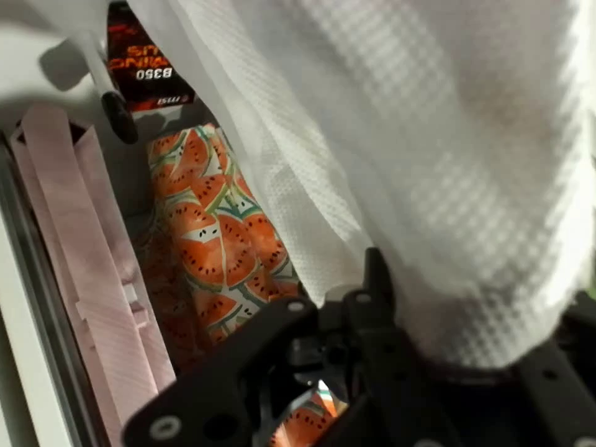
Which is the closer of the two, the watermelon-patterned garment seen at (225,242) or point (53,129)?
The closer one is point (53,129).

